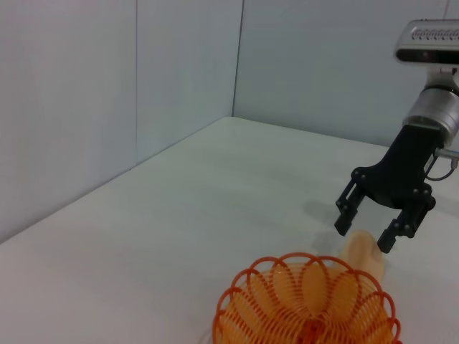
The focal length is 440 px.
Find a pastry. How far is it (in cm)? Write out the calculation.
Position in the image: (361, 252)
Edge pixels: (347, 242), (384, 263)
Size in pixels = sqrt((384 - 347)^2 + (263 - 242)^2) = 43 px
True size: about 4.9 cm
Depth = focal length * true size / size in pixels = 440 * 4.9 / 43 = 50.1 cm
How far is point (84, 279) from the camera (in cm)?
45.7
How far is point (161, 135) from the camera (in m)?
0.786
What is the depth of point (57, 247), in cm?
50.3
